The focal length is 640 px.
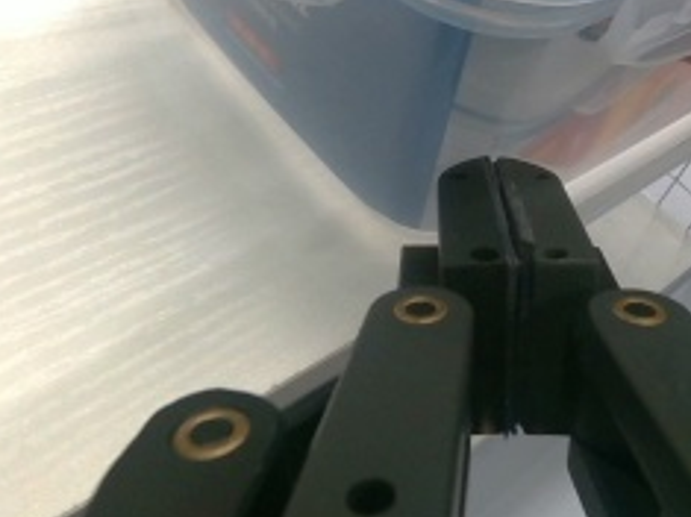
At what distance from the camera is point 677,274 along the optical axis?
14.32 inches

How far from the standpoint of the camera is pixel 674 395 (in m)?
0.06

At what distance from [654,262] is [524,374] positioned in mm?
329

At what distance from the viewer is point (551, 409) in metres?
0.09

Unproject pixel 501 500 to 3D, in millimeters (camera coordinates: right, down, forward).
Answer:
(74, 114, 297)

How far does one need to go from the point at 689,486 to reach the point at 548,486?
0.28 m

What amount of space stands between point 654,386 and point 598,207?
0.10 m

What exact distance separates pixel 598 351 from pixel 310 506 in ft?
0.12

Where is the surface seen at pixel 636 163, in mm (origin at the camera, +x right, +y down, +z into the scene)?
(72, -24, 148)

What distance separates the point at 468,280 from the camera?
0.08 metres

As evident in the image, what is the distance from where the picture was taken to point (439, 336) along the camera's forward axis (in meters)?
0.07

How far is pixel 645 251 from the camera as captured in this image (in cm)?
37.3

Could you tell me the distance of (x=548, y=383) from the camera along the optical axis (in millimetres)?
84

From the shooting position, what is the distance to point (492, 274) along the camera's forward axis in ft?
0.27

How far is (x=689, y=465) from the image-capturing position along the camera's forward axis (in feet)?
0.17

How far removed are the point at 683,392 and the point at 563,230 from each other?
0.113ft

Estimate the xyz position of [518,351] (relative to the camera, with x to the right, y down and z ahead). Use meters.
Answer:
(0.023, 0.012, 0.084)
